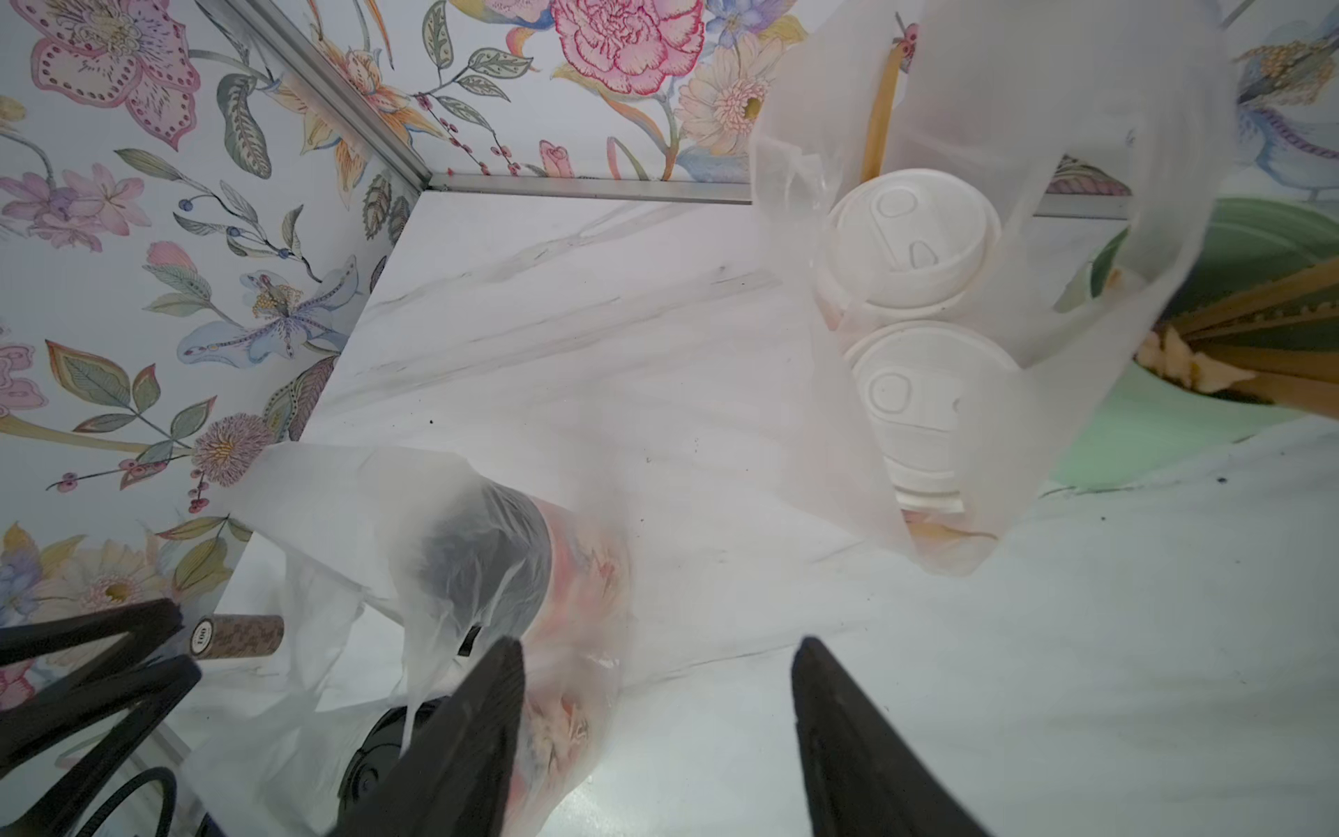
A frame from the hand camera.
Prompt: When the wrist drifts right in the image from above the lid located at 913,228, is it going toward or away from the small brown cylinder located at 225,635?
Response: Away from

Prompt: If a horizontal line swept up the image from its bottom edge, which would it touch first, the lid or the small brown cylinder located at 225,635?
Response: The small brown cylinder

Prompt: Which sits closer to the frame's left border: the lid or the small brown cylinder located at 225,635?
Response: The small brown cylinder

